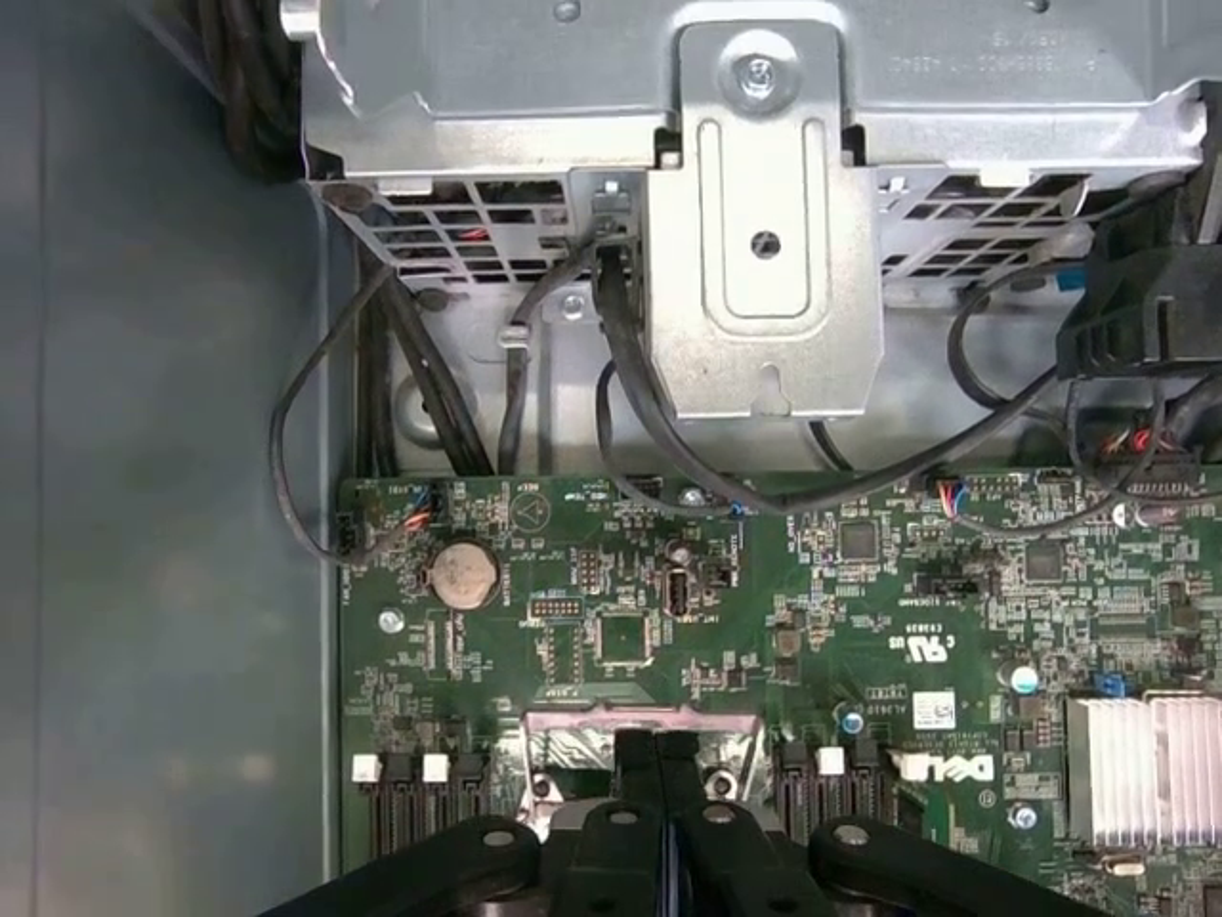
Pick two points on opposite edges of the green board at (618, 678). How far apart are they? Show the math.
Physical size ≈ 22.5 cm
Edges: (343, 662), (1063, 704)
Size in the image = sqrt((1063 - 343)^2 + (704 - 662)^2) = 721 px
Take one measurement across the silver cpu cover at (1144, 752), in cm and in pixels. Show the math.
Physical size ≈ 4.3 cm
Edges: (1144, 702), (1144, 847)
Size in the image = 847 - 702 = 145 px
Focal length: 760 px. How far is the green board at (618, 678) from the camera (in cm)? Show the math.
Depth = focal length * physical size / size in the image = 760 * 22.5 / 721 = 23.7 cm
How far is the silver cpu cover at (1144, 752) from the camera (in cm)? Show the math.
Depth = focal length * physical size / size in the image = 760 * 4.3 / 145 = 22.5 cm
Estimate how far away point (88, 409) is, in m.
0.126
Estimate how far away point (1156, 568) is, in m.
0.235
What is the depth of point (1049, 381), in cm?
21.7
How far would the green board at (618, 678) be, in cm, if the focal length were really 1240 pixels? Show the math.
Depth = focal length * physical size / size in the image = 1240 * 22.5 / 721 = 38.7 cm
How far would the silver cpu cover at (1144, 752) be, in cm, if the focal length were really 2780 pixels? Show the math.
Depth = focal length * physical size / size in the image = 2780 * 4.3 / 145 = 82.4 cm
